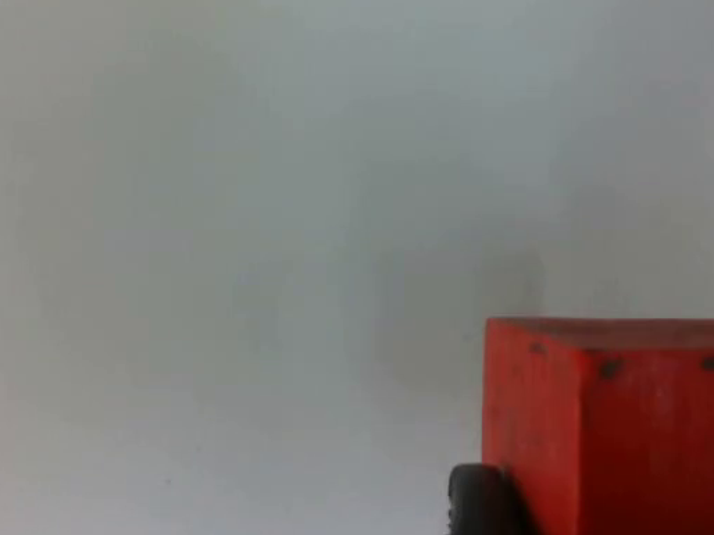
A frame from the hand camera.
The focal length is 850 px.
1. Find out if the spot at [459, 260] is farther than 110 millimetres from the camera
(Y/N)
Y
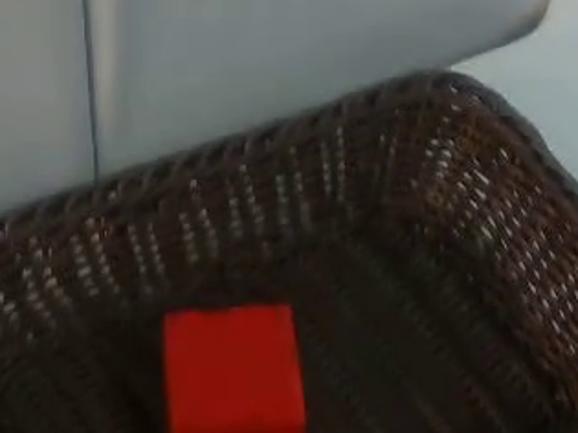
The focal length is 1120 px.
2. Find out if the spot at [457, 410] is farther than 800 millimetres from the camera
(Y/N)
N
